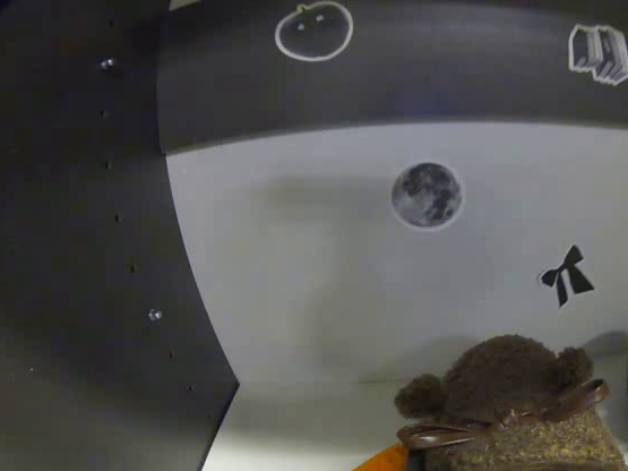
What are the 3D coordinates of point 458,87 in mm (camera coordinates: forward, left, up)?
(166, -69, 91)

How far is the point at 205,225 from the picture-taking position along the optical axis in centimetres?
23.1

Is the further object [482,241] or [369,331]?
[369,331]

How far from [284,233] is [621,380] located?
27.5 cm

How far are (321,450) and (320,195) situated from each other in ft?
0.600

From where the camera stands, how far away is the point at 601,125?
5.85 inches

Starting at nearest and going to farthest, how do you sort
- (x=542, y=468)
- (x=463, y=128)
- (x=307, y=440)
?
(x=542, y=468)
(x=463, y=128)
(x=307, y=440)

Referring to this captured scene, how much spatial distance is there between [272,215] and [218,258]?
5.2 centimetres

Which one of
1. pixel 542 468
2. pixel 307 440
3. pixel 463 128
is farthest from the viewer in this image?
pixel 307 440

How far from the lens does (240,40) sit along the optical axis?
0.183 meters

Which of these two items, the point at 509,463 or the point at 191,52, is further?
the point at 191,52

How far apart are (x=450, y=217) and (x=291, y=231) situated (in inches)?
3.71

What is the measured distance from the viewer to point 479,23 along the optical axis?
5.85 inches

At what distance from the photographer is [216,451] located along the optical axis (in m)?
0.211

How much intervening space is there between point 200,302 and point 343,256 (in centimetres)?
11.4

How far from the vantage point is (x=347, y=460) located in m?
0.188

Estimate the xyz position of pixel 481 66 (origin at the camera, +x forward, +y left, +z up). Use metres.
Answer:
(0.158, -0.079, 0.105)

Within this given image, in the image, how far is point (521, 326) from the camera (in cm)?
20.7

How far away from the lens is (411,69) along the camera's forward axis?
0.169 metres

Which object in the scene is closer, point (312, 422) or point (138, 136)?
point (138, 136)

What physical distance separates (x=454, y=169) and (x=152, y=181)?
7.01 inches

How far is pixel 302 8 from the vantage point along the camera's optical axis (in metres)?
0.169

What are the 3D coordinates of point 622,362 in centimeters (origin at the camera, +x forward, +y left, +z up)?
(19.0, -23.7, -11.4)
